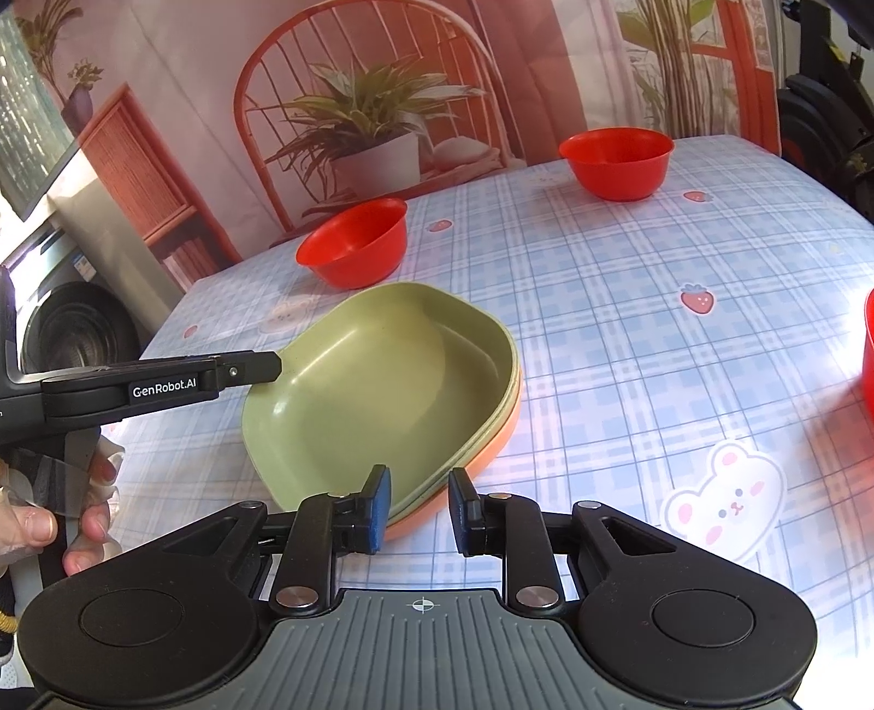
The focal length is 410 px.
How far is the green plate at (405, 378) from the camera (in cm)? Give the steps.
Actual size: about 13.6 cm
Opposite edges: (274, 498), (478, 309)
Apparent size = sqrt((478 - 274)^2 + (498 - 309)^2) = 278 px
Distance from the camera = focal length * actual size / apparent size = 410 * 13.6 / 278 = 20.1 cm
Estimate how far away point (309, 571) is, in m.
0.063
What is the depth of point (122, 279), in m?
1.187
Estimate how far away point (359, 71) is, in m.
0.464
